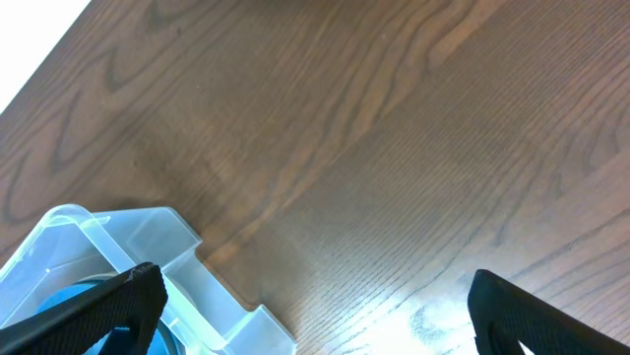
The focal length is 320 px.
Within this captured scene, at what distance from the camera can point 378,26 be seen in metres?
0.337

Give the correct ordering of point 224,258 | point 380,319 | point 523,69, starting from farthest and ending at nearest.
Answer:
point 224,258 → point 380,319 → point 523,69

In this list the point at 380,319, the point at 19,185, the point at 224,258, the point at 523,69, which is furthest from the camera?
the point at 19,185

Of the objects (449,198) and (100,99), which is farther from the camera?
(100,99)

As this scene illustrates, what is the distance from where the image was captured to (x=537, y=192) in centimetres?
31.9

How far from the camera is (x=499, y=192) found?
326 mm

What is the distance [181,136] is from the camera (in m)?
0.385

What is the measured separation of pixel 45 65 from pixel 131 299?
18.83 inches

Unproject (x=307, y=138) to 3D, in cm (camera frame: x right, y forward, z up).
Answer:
(-0.5, 35.8, 4.2)

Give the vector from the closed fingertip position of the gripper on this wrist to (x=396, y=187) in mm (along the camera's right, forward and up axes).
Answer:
(91, 249, 22)

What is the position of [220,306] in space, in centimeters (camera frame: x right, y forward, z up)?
(-10.7, 37.0, -15.1)

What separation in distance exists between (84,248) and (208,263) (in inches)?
5.18

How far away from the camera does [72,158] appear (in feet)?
1.362

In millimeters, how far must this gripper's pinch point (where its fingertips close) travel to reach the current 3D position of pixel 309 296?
294

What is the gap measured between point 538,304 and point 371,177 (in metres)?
0.283

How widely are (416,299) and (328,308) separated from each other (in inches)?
3.90

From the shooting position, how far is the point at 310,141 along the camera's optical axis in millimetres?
357

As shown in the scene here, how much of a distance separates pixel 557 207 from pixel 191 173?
1.312ft

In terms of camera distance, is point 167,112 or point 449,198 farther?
point 167,112

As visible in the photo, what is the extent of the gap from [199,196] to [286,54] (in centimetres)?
19.6

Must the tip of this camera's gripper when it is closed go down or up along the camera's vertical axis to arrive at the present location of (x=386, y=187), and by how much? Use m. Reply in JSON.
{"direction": "up", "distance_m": 0.022}

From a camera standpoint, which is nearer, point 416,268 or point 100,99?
point 416,268

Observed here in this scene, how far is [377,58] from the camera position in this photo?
33.9 centimetres

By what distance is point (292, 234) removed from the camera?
368 millimetres

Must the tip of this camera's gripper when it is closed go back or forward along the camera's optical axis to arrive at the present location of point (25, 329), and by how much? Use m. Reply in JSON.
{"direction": "back", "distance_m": 0.031}

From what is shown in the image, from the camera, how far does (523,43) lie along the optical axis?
0.314 metres

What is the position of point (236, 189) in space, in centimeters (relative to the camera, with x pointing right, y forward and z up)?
(-8.9, 37.7, -1.6)
